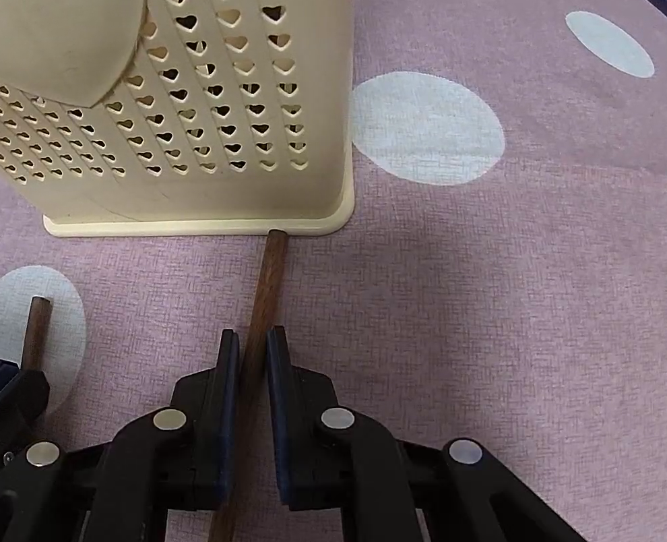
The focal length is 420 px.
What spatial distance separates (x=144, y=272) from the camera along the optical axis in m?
0.142

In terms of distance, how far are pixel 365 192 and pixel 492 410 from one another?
90 mm

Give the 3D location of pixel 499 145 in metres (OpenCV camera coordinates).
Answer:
(0.074, -0.051, 0.163)

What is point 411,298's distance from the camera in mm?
137

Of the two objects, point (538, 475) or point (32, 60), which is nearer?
point (32, 60)

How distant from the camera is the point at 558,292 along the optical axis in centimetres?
13.7

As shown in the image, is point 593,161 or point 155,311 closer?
point 155,311

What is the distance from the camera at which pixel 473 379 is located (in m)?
0.126

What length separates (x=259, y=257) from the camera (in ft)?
0.474

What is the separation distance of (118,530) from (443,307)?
11.5cm

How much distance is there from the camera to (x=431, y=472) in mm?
76

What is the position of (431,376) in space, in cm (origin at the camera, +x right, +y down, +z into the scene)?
(3.2, 3.3, 12.7)

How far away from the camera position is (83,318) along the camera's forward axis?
134 mm

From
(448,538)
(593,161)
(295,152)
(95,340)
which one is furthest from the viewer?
(593,161)

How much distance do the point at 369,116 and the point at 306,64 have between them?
95mm

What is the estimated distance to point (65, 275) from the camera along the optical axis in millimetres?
141

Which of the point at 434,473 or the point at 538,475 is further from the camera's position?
the point at 538,475

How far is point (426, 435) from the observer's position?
11.9 centimetres

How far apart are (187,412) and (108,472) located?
27mm

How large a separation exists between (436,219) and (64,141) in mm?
129

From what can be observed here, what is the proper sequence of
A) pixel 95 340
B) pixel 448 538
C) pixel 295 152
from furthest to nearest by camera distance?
pixel 95 340
pixel 295 152
pixel 448 538

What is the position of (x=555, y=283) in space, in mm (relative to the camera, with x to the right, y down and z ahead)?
(83, 6, 138)

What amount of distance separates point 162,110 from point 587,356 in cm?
15.7
